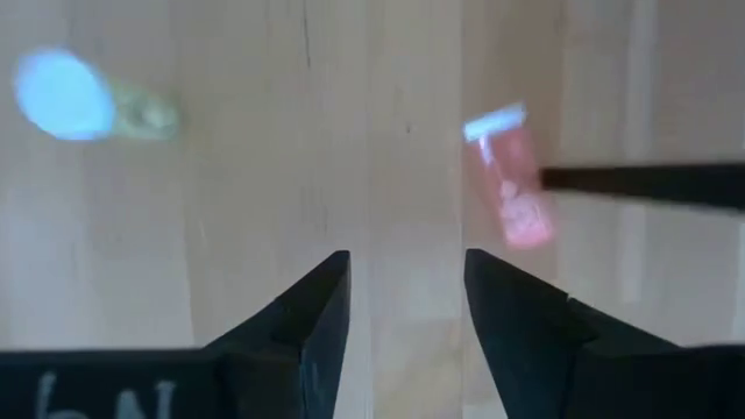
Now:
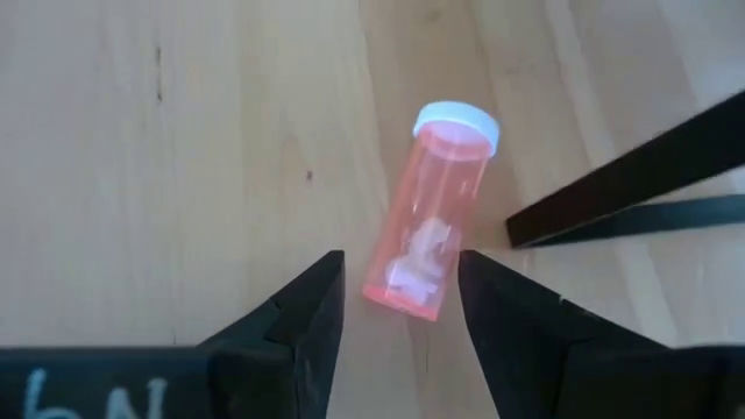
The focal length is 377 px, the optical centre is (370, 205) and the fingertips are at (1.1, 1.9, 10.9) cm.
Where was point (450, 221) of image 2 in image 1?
[514, 181]
